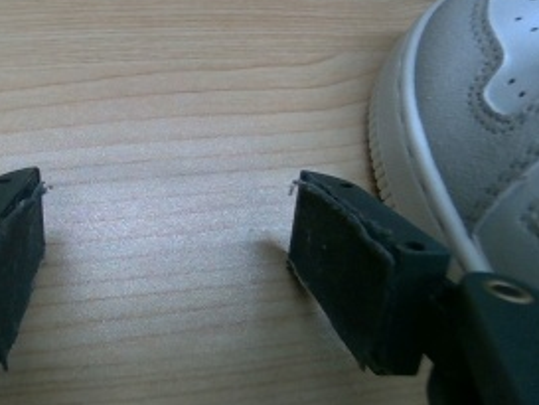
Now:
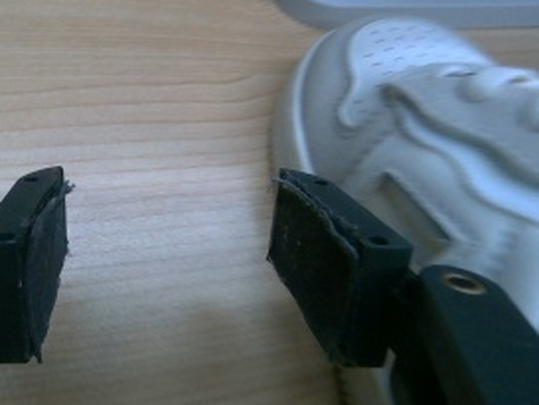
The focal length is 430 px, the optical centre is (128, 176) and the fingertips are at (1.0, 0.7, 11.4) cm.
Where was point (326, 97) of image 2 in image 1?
[459, 76]
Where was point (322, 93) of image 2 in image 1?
[452, 71]
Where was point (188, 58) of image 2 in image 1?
[258, 36]
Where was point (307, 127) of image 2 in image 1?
[425, 117]
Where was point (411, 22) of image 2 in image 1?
out of view
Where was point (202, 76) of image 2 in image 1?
[276, 57]
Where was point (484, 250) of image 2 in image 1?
out of view
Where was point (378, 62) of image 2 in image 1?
[537, 26]
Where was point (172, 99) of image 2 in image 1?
[241, 87]
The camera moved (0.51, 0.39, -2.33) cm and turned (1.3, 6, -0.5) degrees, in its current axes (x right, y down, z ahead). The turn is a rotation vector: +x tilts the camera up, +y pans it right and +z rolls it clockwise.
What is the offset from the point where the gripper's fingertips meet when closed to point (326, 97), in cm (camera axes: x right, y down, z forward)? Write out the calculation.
Match in image 1: (459, 76)
Lens distortion: small
With the camera's turn undone = (459, 76) rotated by (-1.3, -6, 0.5) degrees = (392, 95)
Shift in x = 392 - 326 = 66 px
Pixels from centre = 392 - 128 = 264 px
Depth = (focal length × move right - pixels from centre × move ahead) / shift = (430 × 0.51 - 264 × (-2.33)) / 66 = (219.3 - (-615.12)) / 66 = 834.42 / 66 = 12.6 cm
Right of the camera = (x - centre x) × depth / focal length = (326 - 128) × 12.6 / 430 = 5.8 cm
Down from the camera = (y - centre y) × depth / focal length = (97 - 176) × 12.6 / 430 = -2.3 cm
Offset = (right, down, depth) - fingertips = (5.8, -2.3, 12.6) - (1.0, 0.7, 11.4) = (4.8, -3.0, 1.2) cm
Between the fingers? no
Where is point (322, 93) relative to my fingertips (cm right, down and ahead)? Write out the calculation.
Match in image 1: (452, 71)
Lens distortion: small
With the camera's turn undone = (452, 71) rotated by (-1.3, -6, 0.5) degrees = (386, 90)
Shift in x = 386 - 322 = 64 px
Pixels from centre = 386 - 128 = 258 px
Depth = (focal length × move right - pixels from centre × move ahead) / shift = (430 × 0.51 - 258 × (-2.33)) / 64 = (219.3 - (-601.14)) / 64 = 820.44 / 64 = 12.8 cm
Right of the camera = (x - centre x) × depth / focal length = (322 - 128) × 12.8 / 430 = 5.8 cm
Down from the camera = (y - centre y) × depth / focal length = (93 - 176) × 12.8 / 430 = -2.5 cm
Offset = (right, down, depth) - fingertips = (5.8, -2.5, 12.8) - (1.0, 0.7, 11.4) = (4.8, -3.2, 1.4) cm
Between the fingers? no
